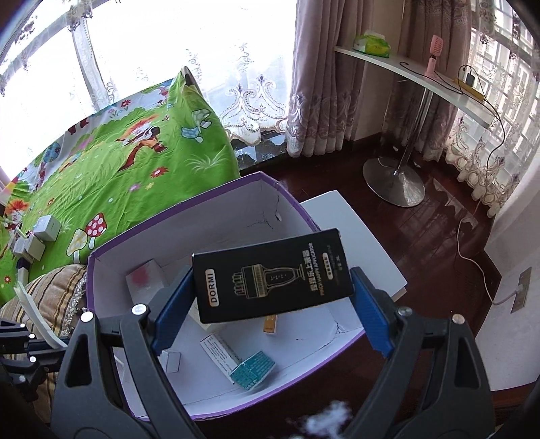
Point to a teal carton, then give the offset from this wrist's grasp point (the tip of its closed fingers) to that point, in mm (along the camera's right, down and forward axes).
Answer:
(253, 370), offset (-22, 134, 43)

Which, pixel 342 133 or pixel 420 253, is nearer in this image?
pixel 420 253

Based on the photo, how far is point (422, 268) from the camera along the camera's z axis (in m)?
0.789

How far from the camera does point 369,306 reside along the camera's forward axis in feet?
0.263

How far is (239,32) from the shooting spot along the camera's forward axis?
603mm

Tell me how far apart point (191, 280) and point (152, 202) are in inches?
8.99

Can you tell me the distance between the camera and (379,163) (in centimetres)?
119.5

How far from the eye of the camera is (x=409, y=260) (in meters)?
0.824

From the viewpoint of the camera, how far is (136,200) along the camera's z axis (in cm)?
28.0

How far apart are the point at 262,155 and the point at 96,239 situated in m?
1.017

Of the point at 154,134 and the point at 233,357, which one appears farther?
the point at 154,134

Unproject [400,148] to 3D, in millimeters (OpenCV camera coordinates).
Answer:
(933, -451, 1270)

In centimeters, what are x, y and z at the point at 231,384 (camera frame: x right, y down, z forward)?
(-5.8, 24.0, 20.6)

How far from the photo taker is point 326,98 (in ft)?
2.790

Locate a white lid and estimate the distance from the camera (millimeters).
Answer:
(365, 243), 338 millimeters

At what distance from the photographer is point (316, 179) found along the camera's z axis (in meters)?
1.143

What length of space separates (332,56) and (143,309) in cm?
97.3

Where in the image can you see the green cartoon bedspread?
(135, 162)

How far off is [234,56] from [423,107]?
0.882 m

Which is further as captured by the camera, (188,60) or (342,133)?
(342,133)

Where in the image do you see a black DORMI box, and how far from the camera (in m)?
(273, 274), 0.101 m
